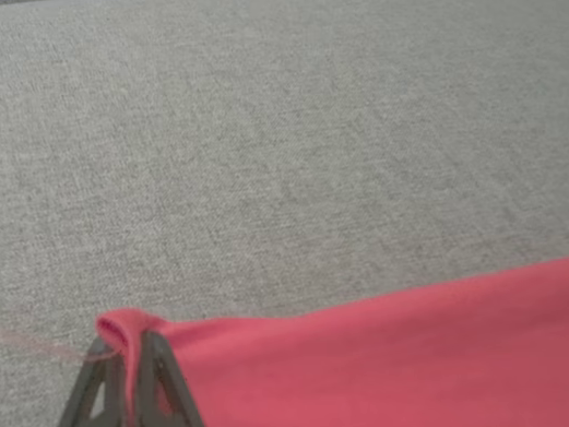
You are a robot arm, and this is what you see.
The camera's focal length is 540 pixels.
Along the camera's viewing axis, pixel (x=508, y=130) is 221mm out.
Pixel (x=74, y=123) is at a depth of 177mm.
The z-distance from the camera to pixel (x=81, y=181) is 159mm.
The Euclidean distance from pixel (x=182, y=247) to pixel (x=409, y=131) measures 97mm.
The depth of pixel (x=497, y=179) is 201mm.
